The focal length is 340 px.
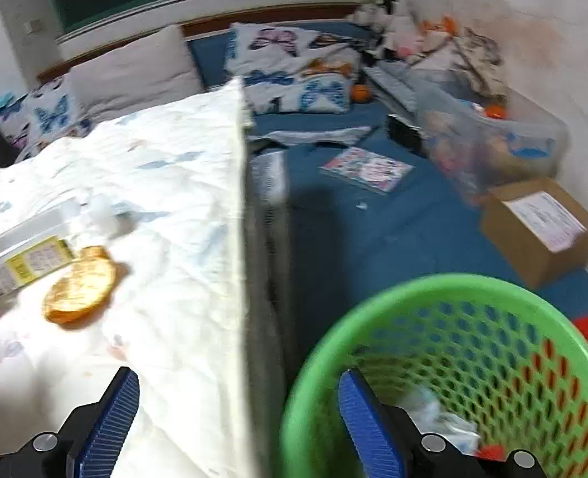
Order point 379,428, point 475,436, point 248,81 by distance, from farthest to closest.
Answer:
point 248,81 > point 475,436 > point 379,428

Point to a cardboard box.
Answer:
(543,228)

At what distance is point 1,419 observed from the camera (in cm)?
14.8

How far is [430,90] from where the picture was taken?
81.8 cm

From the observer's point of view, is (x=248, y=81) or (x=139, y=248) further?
(x=248, y=81)

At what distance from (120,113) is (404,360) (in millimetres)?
1581

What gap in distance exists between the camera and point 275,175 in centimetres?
95.2

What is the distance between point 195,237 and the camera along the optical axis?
0.272 m

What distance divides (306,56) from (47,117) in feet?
4.200

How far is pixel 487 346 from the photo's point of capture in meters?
0.285

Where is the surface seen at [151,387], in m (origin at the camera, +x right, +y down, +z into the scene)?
(-0.082, 0.087, 0.176)

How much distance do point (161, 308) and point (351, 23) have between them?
1.671m

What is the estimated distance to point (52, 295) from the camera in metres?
0.221

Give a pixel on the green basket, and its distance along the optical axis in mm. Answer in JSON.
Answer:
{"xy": [459, 304], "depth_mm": 274}

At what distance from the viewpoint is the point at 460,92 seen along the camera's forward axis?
92.3cm

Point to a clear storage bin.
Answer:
(492, 131)

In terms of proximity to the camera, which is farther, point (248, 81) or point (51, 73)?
point (51, 73)

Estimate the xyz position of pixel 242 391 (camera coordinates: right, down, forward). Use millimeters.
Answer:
(-27, 82, 172)

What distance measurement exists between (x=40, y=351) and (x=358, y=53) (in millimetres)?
1585

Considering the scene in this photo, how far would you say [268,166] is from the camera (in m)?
0.992

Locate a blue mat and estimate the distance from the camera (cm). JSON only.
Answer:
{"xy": [375, 237], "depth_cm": 71.9}
